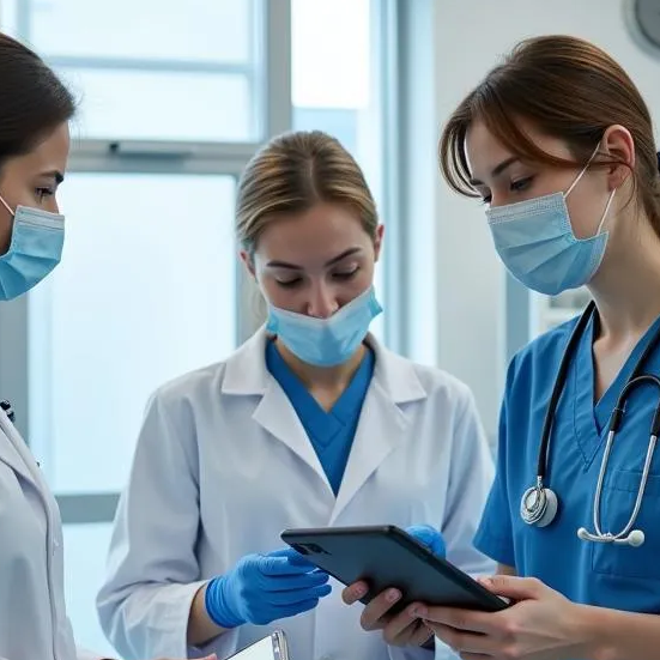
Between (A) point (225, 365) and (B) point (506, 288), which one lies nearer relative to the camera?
(A) point (225, 365)

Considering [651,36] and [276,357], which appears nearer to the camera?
[276,357]

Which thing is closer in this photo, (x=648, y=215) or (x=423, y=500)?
(x=648, y=215)

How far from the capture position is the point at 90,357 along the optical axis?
3.85 m

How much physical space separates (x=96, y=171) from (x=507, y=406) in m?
2.48

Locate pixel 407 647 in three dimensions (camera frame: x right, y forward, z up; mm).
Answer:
(93, 1569, -377)

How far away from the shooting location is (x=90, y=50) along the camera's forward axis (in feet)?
12.7

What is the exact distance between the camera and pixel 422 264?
13.3ft

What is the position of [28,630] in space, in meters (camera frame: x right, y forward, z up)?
(-0.27, 1.19, -0.27)

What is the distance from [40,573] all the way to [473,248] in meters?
2.91

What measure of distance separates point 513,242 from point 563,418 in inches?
7.8

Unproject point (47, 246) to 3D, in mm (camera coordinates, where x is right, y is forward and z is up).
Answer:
(-284, 1331, 84)

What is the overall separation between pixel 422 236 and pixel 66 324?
110cm

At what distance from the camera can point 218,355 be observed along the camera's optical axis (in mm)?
3967

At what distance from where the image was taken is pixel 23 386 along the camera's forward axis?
3.73 meters

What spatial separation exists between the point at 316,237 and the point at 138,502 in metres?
0.41

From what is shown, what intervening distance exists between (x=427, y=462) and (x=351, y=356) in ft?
0.62

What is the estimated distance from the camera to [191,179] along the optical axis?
3941mm

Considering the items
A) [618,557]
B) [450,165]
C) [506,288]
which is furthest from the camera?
[506,288]

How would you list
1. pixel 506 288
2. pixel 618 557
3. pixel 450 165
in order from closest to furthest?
pixel 618 557 → pixel 450 165 → pixel 506 288

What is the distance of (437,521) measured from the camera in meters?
1.75

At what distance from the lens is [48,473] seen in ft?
12.2

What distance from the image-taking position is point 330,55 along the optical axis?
4.21 metres
